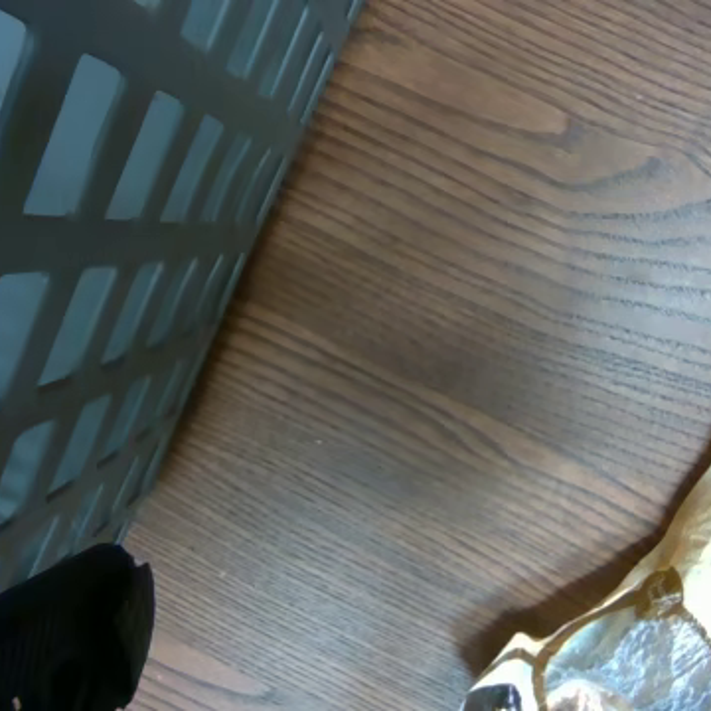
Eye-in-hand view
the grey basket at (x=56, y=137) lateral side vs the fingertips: Left.
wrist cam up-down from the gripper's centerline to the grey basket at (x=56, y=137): 60 mm up.
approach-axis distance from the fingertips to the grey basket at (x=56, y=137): 29 mm.
